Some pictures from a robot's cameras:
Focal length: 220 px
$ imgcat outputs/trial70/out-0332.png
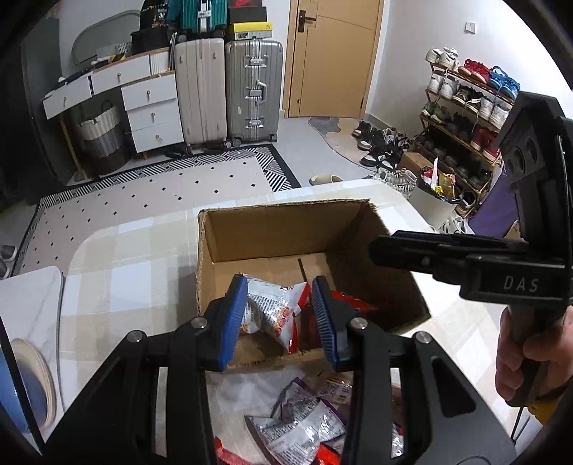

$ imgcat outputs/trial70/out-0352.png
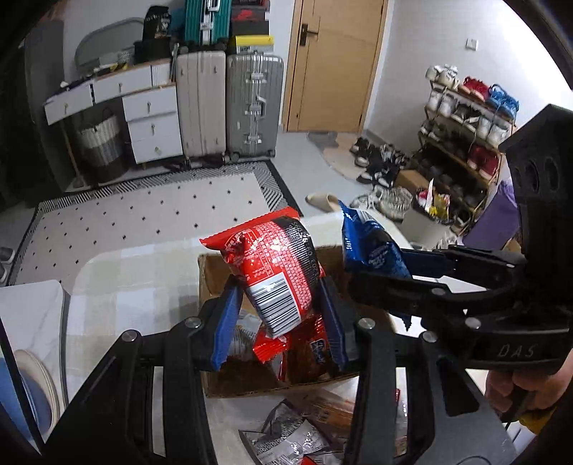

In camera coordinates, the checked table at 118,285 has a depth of 0.34 m.
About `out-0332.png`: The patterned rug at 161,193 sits 1.23 m from the camera.
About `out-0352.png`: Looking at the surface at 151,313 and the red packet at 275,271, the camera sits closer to the red packet at 275,271.
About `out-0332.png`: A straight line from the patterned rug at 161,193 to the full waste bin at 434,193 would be 1.56 m long.
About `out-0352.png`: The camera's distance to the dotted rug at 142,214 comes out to 1.21 m.
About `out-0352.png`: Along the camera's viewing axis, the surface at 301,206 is 1.43 m out.
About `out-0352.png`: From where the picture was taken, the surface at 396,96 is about 1.89 m away.
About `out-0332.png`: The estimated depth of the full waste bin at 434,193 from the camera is 0.93 m.
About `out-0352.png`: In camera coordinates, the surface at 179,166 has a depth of 1.57 m.
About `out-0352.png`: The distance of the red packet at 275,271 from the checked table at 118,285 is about 0.42 m.
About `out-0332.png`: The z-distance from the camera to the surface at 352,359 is 0.06 m.
